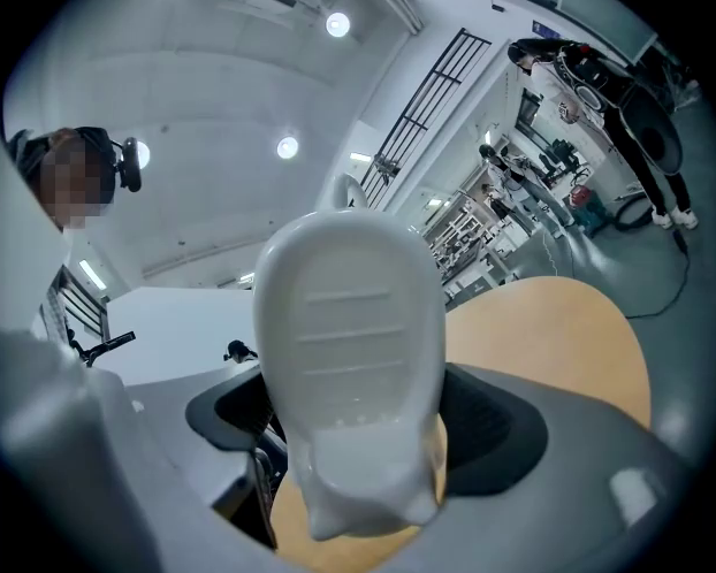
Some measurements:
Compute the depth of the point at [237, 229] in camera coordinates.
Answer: Approx. 382.7 cm
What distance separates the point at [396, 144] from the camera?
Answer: Approx. 270.4 cm
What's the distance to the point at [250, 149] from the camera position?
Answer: Approx. 248.5 cm
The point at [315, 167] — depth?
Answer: Approx. 353.2 cm
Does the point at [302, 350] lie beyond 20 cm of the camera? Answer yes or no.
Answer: No
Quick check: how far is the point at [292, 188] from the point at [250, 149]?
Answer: Approx. 136.9 cm
